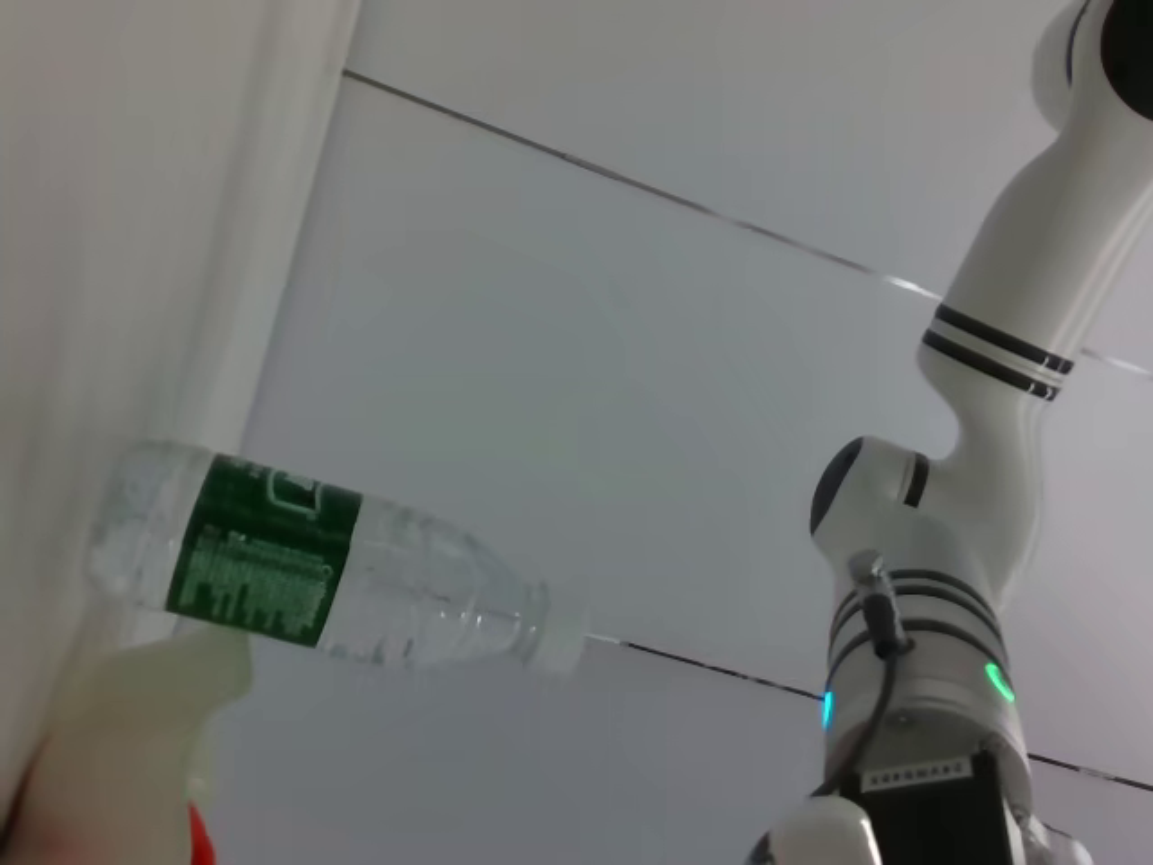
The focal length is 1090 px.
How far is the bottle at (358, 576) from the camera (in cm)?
38.2
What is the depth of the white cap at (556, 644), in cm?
41.3
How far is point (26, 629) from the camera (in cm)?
31.5
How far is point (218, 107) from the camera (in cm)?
35.3
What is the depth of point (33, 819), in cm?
36.5
